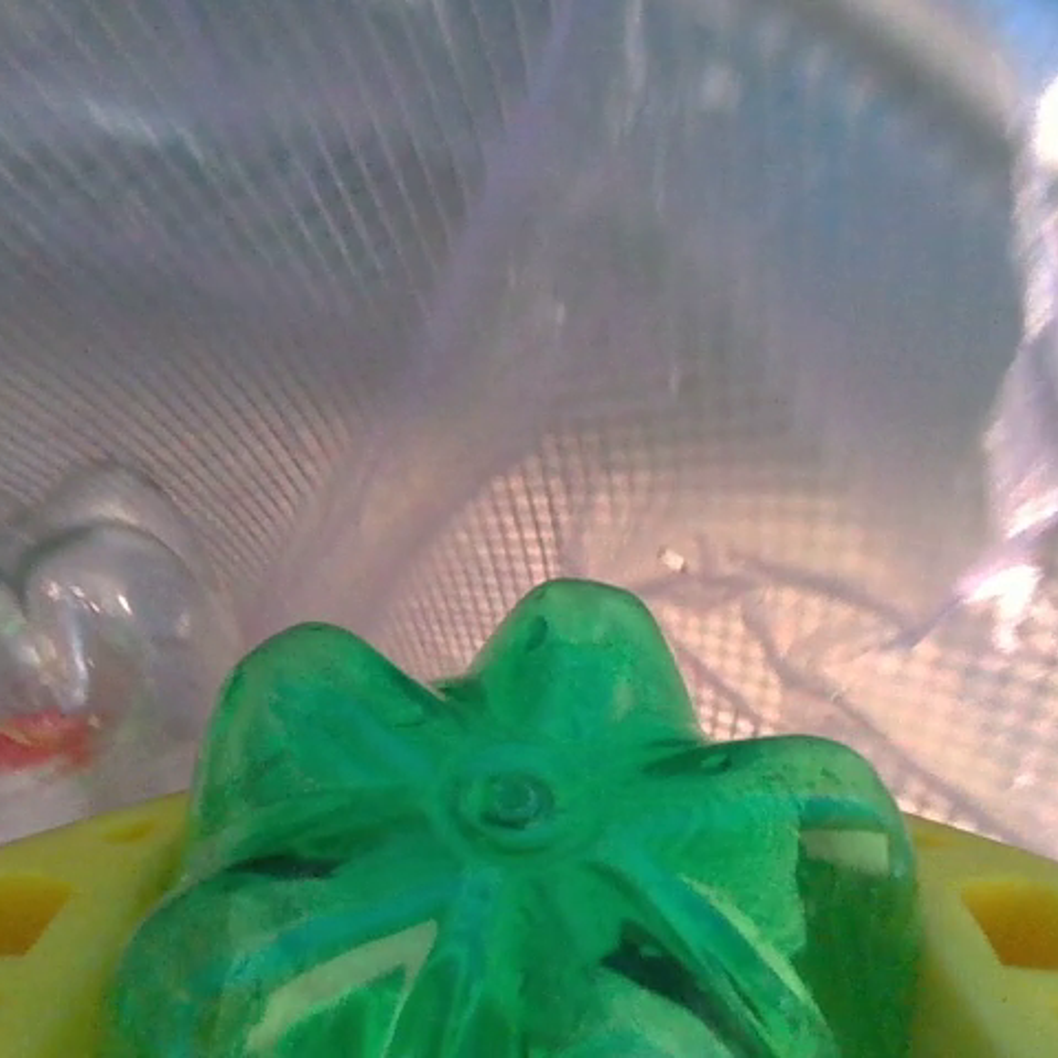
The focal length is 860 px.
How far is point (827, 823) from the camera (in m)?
0.062
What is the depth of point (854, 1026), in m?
0.063
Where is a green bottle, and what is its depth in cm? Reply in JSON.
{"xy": [505, 860], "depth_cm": 5.9}
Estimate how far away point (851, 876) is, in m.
0.062
